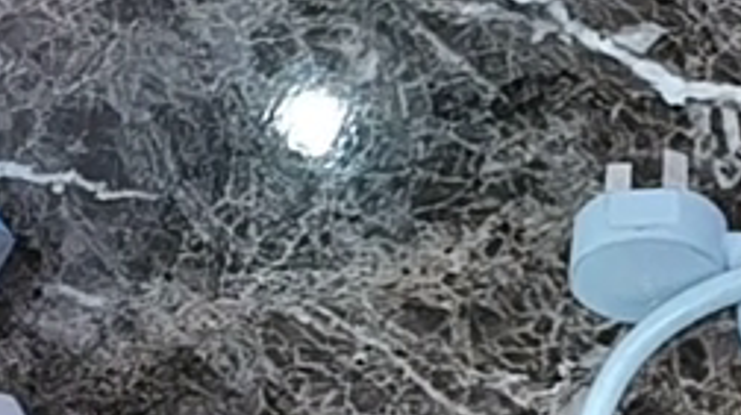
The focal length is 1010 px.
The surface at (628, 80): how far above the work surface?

0cm

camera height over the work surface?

25cm

